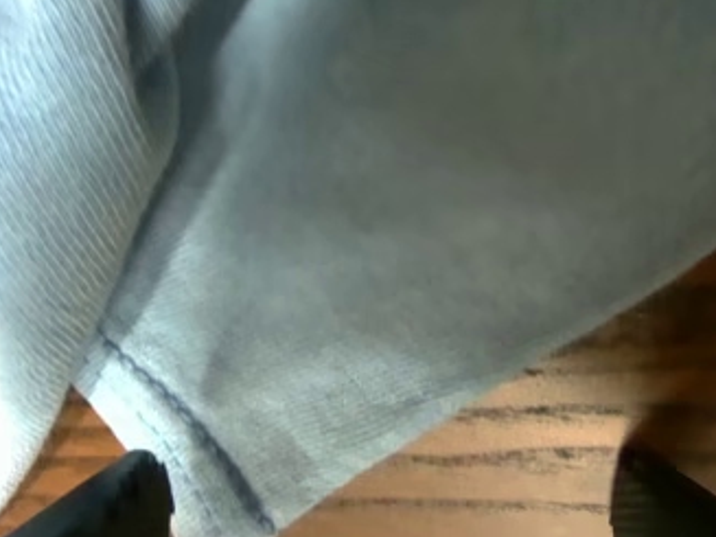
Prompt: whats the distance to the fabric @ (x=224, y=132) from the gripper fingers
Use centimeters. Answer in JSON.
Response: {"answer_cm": 5}

